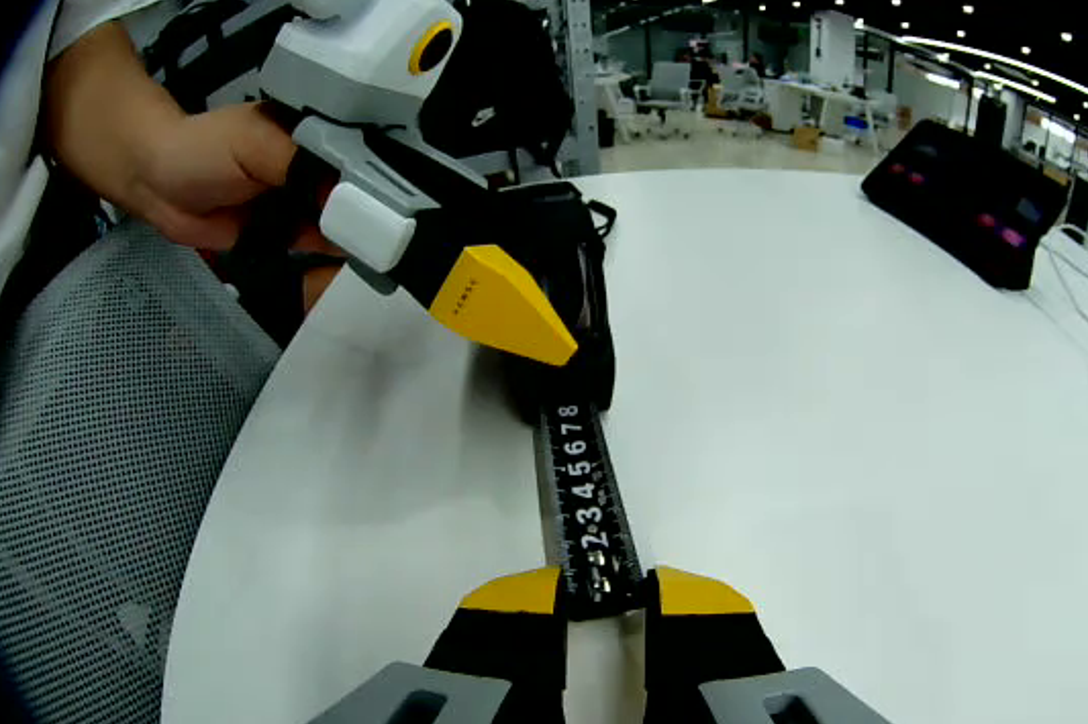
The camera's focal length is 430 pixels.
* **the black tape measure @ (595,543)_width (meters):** 0.02
